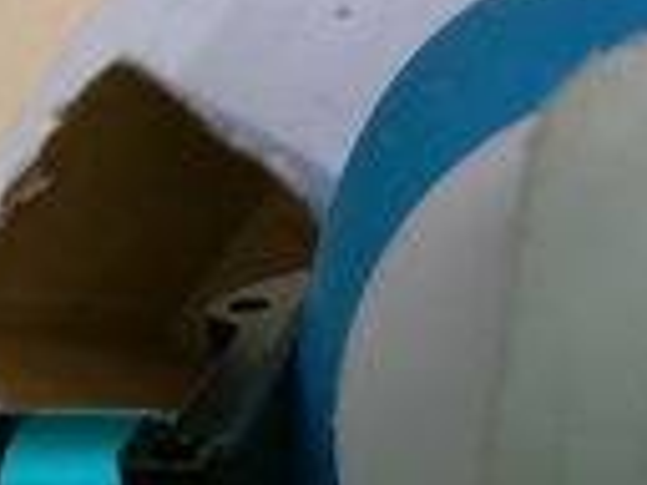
- How far away does point (x=17, y=189) sit from the point where this was shot? A rough figure will do.
- 33 centimeters.
- How far away does point (x=93, y=12) sit from the point where this was shot? A rough figure will do.
- 51 centimeters.
- How far away does point (x=219, y=189) sit from the point where this was shot? A rough figure will do.
- 44 centimeters.
- How far away does point (x=204, y=7) sit from the point where this was shot? A rough figure will do.
- 49 centimeters.
- How far away does point (x=361, y=22) sit from the point where this was shot? A rough figure will do.
- 47 centimeters.
